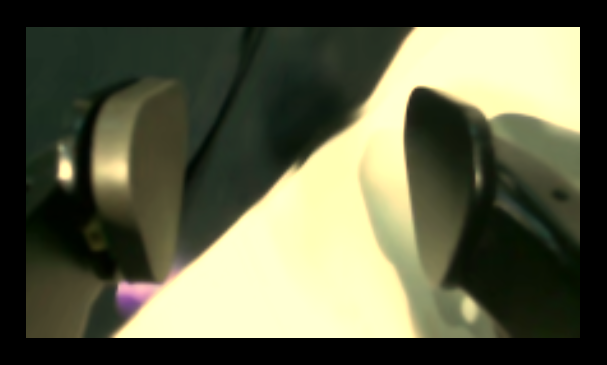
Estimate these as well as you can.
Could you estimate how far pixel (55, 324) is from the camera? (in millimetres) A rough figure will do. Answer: 78
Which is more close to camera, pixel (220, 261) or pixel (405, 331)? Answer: pixel (405, 331)
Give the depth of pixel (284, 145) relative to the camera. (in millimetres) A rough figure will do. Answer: 182
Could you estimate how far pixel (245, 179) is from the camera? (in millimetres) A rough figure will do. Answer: 197
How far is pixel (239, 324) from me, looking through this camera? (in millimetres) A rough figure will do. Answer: 211
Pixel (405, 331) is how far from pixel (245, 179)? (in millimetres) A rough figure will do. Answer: 86
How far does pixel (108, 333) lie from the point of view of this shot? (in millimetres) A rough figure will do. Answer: 288
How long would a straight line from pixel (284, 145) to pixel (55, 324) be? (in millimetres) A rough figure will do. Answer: 116
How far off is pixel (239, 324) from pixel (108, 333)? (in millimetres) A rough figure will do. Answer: 123
